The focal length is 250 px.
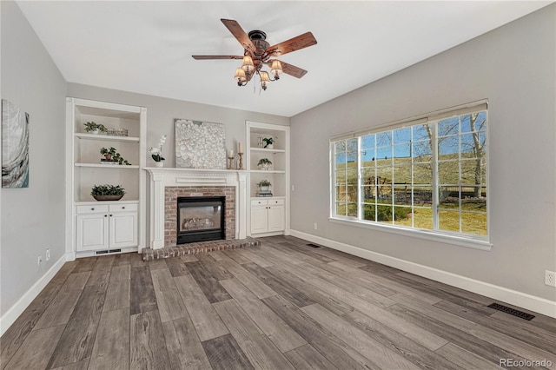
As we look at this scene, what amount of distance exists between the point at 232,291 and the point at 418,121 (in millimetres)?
3178

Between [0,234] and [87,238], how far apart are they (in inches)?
89.9

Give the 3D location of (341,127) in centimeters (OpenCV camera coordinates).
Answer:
(116, -105, 456)

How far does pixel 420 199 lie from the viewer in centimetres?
342

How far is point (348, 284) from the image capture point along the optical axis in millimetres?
3025

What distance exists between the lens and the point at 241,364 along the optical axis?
1679mm

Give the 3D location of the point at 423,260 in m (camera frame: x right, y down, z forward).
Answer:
(1.89, 0.99, 3.25)

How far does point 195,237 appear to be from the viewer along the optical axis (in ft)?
16.0

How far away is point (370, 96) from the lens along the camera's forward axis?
3.99m

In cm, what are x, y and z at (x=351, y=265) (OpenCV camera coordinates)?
(109, 119, 373)

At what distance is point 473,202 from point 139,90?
523 centimetres

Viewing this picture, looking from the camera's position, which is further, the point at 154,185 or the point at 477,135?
the point at 154,185

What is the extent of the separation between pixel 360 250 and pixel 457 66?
2838 millimetres

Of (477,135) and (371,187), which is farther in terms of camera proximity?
(371,187)

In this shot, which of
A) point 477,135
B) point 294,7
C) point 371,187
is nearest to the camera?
point 294,7

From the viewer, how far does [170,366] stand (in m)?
1.65

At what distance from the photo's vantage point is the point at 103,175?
15.0 ft

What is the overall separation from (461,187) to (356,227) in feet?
5.49

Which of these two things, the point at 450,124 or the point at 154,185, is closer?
the point at 450,124

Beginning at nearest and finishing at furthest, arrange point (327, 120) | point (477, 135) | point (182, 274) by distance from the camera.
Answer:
1. point (477, 135)
2. point (182, 274)
3. point (327, 120)

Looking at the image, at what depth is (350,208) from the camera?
4496 mm

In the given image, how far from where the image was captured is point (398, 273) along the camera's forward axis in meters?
3.39

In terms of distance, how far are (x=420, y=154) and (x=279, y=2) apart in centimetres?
257
